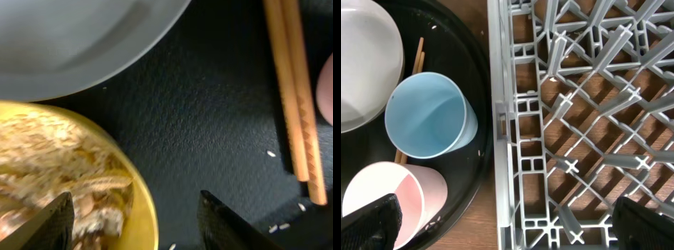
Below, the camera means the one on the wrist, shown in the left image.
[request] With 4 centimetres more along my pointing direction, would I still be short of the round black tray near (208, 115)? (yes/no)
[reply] yes
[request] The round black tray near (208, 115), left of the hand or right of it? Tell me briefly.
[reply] Horizontally, the round black tray near (208, 115) is offset from the gripper to the right.
